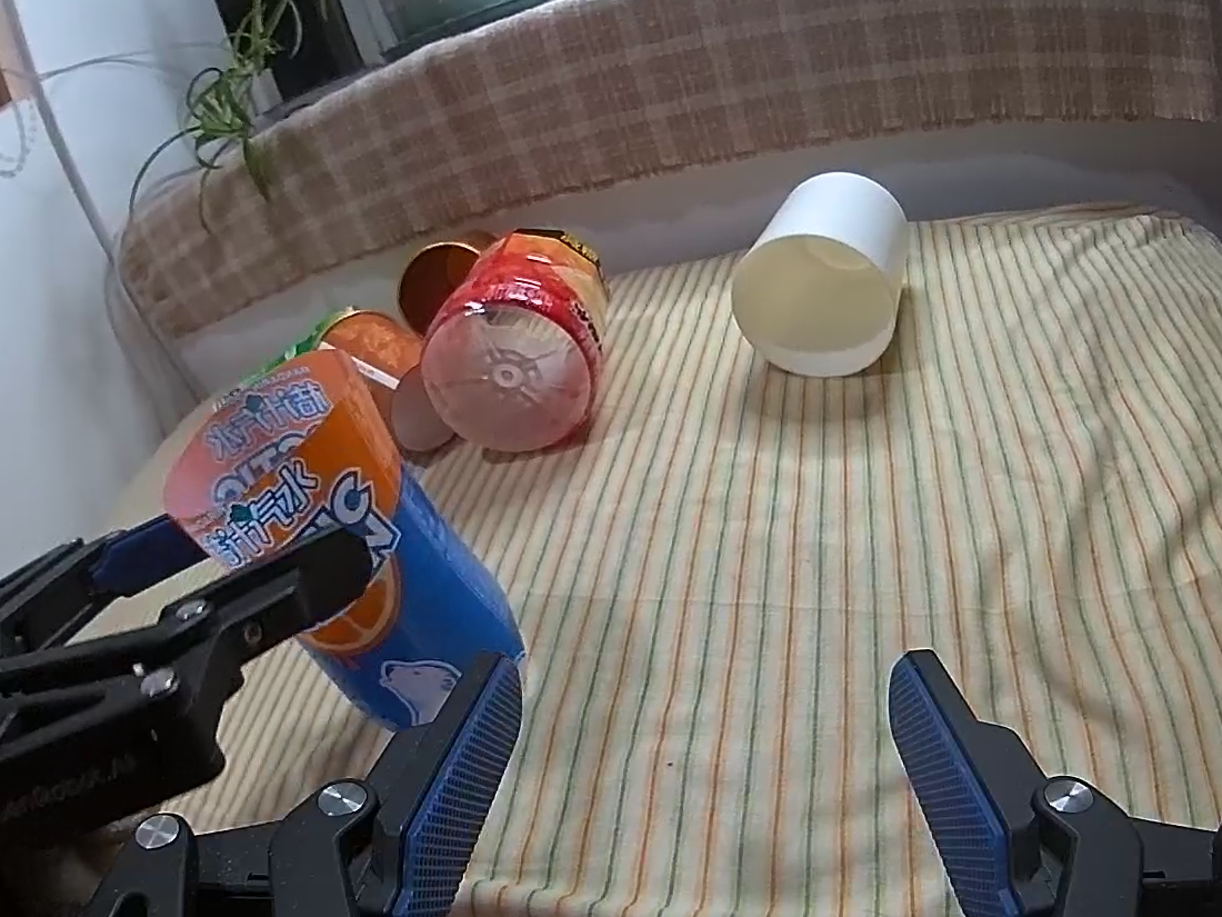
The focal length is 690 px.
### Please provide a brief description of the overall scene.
Several containers rest on a surface covered with a striped cloth, beside a wall and a ledge draped with checked fabric. Black gripper fingers with blue pads extend into view from the bottom and the left, and some of them are next to a blue and orange container. Green leaves hang down near the upper left.

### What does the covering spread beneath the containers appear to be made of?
Woven fabric.

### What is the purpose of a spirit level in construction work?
A spirit level is used to check whether a surface is perfectly horizontal or vertical.

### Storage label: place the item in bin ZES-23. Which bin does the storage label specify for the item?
The storage label specifies bin ZES-23.

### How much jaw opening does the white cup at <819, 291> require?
Maybe 68 millimeters.

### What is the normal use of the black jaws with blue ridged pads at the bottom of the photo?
Gripping and holding objects.

